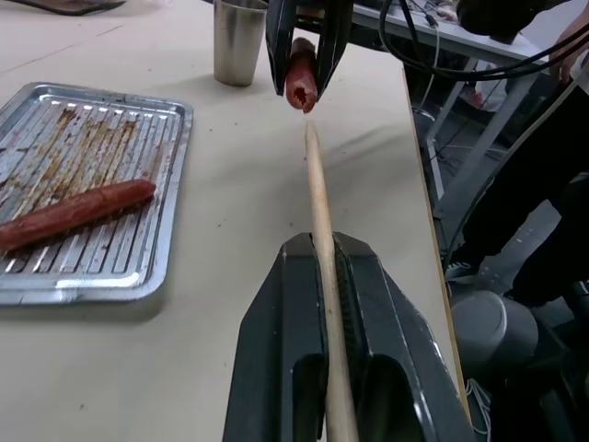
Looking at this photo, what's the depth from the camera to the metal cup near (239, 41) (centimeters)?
38 cm or so.
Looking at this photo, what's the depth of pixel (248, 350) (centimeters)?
6 cm or so.
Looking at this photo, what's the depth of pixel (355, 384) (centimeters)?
6 cm or so.
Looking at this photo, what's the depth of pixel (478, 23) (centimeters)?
28 cm or so.
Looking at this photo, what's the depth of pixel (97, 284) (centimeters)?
18 cm or so.
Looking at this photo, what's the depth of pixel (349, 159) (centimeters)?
34 cm or so.
